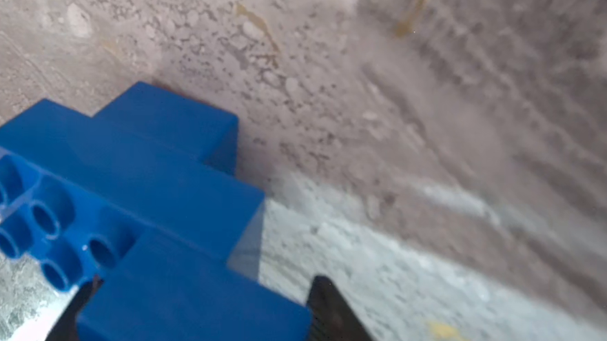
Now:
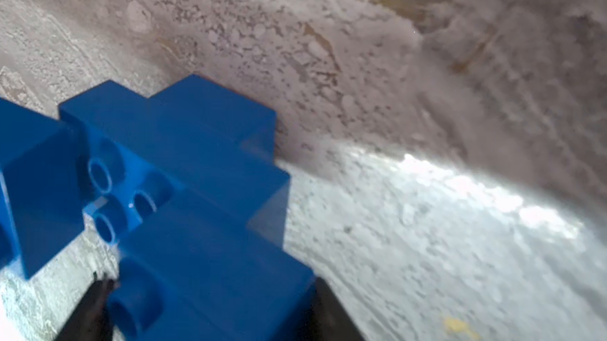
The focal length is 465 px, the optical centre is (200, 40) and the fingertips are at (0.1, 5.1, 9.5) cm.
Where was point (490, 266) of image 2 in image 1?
[470, 259]
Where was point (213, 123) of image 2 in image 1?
[168, 137]
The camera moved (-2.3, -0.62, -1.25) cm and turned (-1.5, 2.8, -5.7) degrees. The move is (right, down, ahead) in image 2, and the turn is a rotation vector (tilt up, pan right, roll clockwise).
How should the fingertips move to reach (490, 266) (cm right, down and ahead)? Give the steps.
Match in image 1: (470, 259)
Lens distortion: small
Corrected for the turn = (470, 259) rotated by (1.5, -2.8, 5.7) degrees = (416, 263)
Disparity in x = 416 − 490 = -74 px
Pixels from centre = 416 − 200 = 216 px
Depth = (focal length × move right − pixels from centre × move ahead) / disparity = (465 × (-2.3) − 216 × (-1.25)) / (-74) = (-1069.5 − (-270)) / (-74) = -799.5 / (-74) = 10.8 cm
Right of the camera ≈ 6.8 cm
Down from the camera ≈ 4.9 cm
From the fingertips = (right, down, depth) − fingertips = (6.8, 4.9, 10.8) − (0.1, 5.1, 9.5) = (6.7, -0.2, 1.3) cm
Between the fingers? no
